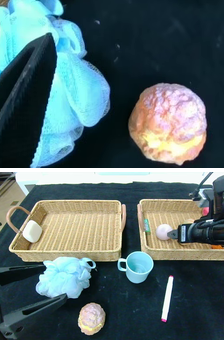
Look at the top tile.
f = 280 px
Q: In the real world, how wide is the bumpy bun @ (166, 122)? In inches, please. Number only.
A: 2.9
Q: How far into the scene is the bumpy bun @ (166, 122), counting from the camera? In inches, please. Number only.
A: 9.8
